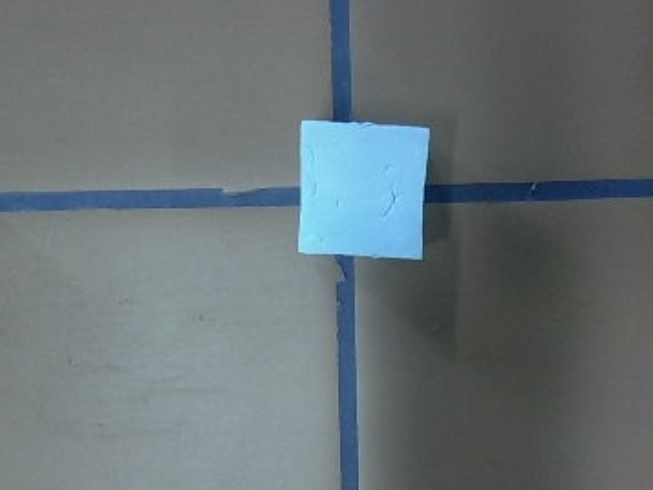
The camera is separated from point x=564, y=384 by 45.5 cm.
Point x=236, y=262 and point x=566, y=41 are 20.8 cm apart.
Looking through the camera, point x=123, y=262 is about 46.3 cm away.
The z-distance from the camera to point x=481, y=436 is 46.0 cm.
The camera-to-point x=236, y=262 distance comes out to 45.9 cm.
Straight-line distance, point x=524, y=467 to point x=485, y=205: 14.7 cm.
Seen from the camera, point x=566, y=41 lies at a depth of 44.2 cm.
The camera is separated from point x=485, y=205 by 45.0 cm.
